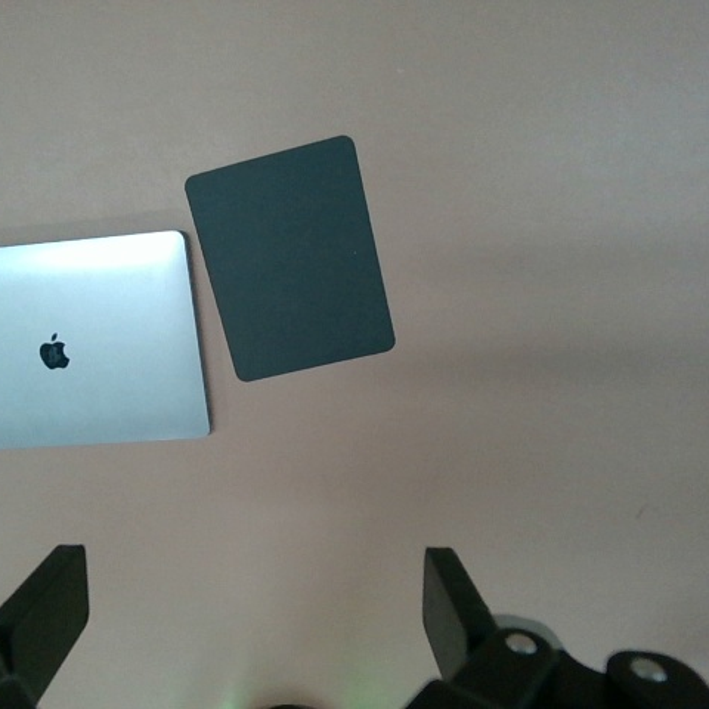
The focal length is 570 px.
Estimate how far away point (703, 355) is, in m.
0.555
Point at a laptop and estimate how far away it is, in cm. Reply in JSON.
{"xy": [61, 343], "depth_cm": 58.2}
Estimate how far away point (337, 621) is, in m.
0.657
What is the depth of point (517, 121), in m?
0.513
